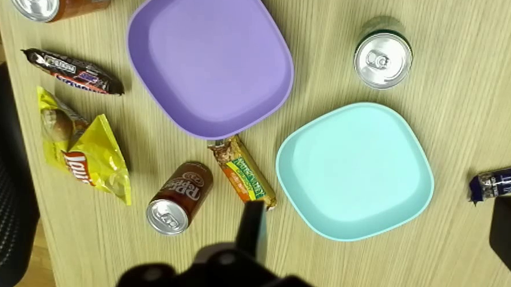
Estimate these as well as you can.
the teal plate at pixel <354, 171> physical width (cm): 19
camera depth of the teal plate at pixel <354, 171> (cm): 57
